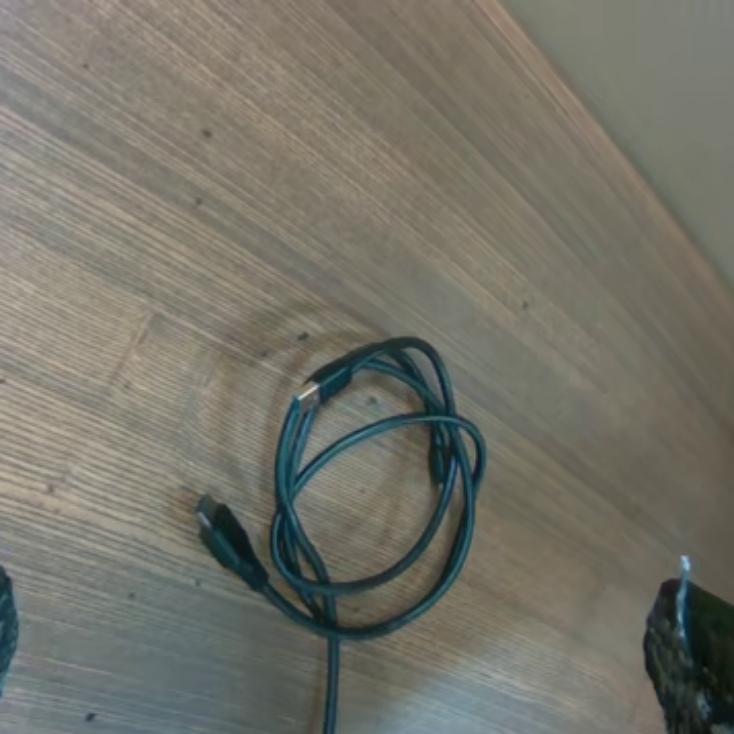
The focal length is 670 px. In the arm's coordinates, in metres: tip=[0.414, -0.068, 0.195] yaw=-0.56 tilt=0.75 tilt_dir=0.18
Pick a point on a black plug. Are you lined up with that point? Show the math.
Black plug: pixel (224, 536)
Going straight down, the gripper lands at: (47, 460)
Offset right in the image ≈ 0.076 m
Offset up in the image ≈ -0.038 m
Image right, in the arm's axes = (cos(yaw), sin(yaw)) = (cos(-0.56), sin(-0.56)) = (0.847, -0.531)
Image up, in the arm's axes = (-sin(yaw), cos(yaw)) = (0.531, 0.847)
Move = offset right × image right + offset up × image up = 0.076 × (0.847, -0.531) + (-0.038) × (0.531, 0.847) = (0.044, -0.073) m
New position = tip + move = (0.414, -0.068) + (0.044, -0.073) = (0.458, -0.141) m
Distance to move = √(0.044² + (-0.073)²) = 0.085 m
Lined up (within 0.02 m)? 0.085 ≥ 0.02, so no
